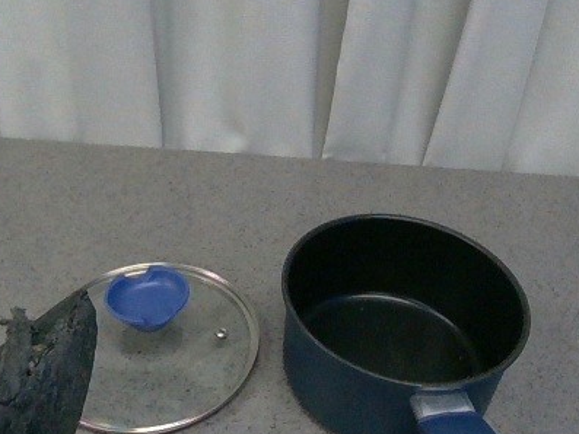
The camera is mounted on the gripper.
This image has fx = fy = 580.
Prompt: Describe the move, relative to the hand, that would put the fingertips at the pot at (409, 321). [inches]
Response: Right 3.8 inches / down 10.1 inches / forward 11.5 inches

